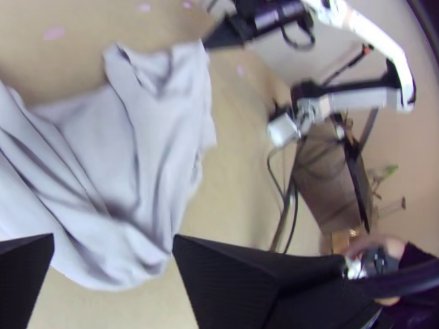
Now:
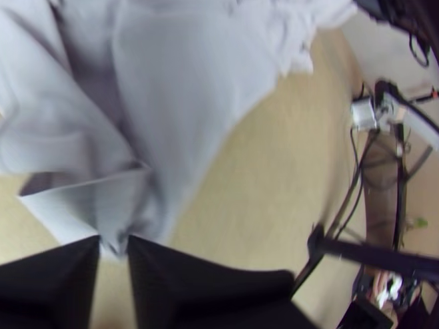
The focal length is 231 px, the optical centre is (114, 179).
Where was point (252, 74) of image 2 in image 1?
[123, 169]
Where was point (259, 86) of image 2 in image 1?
[134, 177]
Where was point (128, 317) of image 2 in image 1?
out of view
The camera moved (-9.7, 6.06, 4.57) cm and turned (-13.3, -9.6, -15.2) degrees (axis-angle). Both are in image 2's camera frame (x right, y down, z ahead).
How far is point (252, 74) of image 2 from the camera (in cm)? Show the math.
Match in image 1: (123, 169)
Lens distortion: too large to triangulate
Depth ~ 21.9 cm
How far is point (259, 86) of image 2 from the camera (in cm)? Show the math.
Match in image 1: (134, 177)
Lens distortion: too large to triangulate
Depth ~ 22.1 cm
